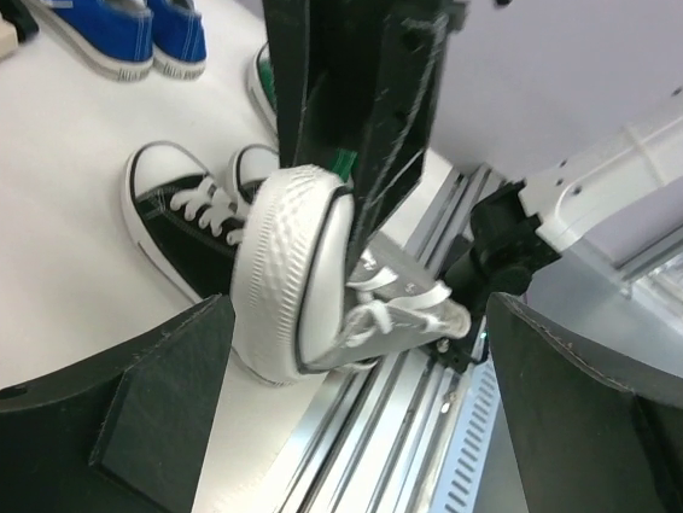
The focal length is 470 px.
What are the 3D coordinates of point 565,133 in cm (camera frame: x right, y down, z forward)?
(33.8, -18.6, 69.4)

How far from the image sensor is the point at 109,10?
18.91 inches

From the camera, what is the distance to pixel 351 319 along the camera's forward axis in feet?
0.676

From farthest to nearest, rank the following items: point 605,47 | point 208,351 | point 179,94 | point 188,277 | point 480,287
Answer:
point 605,47 > point 179,94 > point 480,287 > point 188,277 > point 208,351

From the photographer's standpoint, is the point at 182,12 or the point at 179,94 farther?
the point at 179,94

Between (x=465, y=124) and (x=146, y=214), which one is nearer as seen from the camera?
(x=146, y=214)

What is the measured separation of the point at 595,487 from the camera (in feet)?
0.261

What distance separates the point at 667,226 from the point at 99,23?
80.3 cm

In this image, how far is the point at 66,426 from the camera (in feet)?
0.224

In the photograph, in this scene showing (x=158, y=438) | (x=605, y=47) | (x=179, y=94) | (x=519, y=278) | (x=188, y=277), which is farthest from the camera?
(x=605, y=47)

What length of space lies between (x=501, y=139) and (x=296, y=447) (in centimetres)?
57.4

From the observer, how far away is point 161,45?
53.2 cm

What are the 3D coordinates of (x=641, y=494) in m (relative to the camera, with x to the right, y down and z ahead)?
(0.043, 0.034, 0.067)

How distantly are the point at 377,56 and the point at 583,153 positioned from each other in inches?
11.44

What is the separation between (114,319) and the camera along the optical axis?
14.42 inches

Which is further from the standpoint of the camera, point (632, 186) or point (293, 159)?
point (632, 186)

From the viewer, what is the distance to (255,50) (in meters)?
0.669

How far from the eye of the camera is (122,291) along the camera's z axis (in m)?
0.382

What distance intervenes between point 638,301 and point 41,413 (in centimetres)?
85.0

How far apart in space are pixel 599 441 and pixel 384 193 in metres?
0.166

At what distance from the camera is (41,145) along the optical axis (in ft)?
1.395

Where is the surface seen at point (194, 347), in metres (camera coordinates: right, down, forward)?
(-0.036, 0.022, 0.118)

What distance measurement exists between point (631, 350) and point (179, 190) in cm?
62.8
